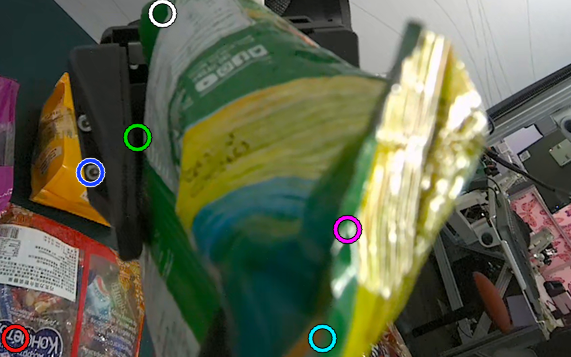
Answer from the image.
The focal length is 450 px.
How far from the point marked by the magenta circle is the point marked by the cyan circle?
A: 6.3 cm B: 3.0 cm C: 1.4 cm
C
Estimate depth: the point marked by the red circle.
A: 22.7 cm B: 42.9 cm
B
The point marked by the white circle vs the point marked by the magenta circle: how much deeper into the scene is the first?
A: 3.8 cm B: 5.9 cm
B
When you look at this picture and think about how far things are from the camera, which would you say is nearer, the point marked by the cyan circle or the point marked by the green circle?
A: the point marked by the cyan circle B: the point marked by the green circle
A
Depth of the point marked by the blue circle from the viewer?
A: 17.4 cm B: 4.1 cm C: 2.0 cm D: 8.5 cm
A
